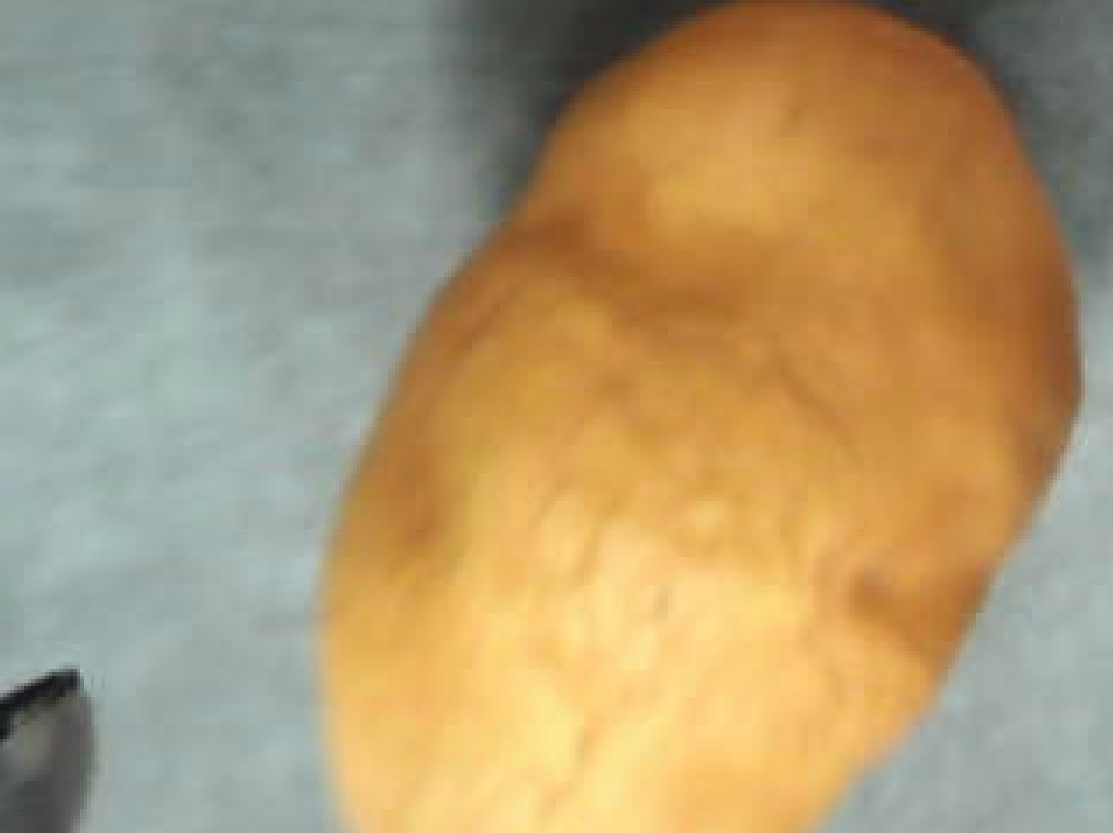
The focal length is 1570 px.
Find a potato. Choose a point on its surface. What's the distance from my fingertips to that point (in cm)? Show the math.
Where the fingertips would meet: at (666, 715), depth ~ 13.4 cm
Potato: at (715, 449), depth ~ 11.9 cm
Forward = object depth - fingertip depth = 11.9 - 13.4 = -1.5 cm
Right of the fingertips ~ 0.4 cm
Down from the fingertips ~ -2.3 cm
Straight-line distance = sqrt(forward**2 + right**2 + down**2) = sqrt((-1.5)**2 + 0.4**2 + (-2.3)**2) = 2.8 cm
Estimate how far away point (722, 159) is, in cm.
11.9
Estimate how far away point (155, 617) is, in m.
0.212
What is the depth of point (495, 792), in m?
0.136
